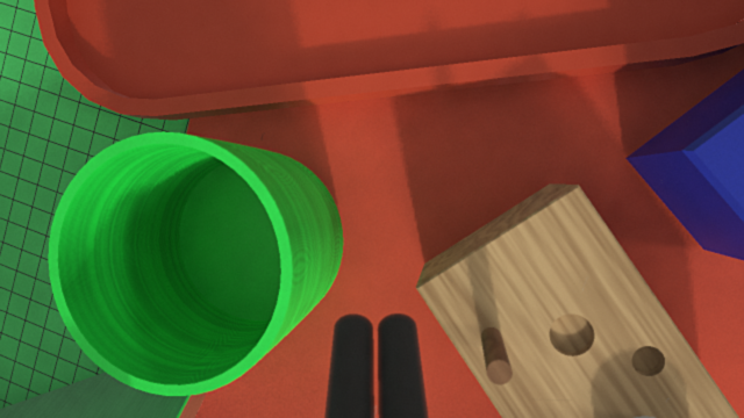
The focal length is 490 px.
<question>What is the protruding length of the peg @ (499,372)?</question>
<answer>2.5 cm</answer>
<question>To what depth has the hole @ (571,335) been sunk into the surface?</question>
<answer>0.3 cm</answer>
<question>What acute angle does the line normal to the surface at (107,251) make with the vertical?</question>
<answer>90 degrees</answer>
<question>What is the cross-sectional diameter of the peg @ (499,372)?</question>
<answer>0.6 cm</answer>
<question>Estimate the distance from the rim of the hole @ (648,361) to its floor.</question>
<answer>0.4 cm</answer>
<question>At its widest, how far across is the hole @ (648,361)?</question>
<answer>0.8 cm</answer>
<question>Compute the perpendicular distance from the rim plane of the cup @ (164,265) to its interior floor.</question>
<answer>5.7 cm</answer>
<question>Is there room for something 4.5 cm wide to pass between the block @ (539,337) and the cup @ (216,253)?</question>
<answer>no</answer>
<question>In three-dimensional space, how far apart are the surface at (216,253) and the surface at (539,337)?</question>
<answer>11.9 cm</answer>
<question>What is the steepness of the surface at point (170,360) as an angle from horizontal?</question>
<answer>90 degrees</answer>
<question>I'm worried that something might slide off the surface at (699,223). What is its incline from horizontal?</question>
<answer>90 degrees</answer>
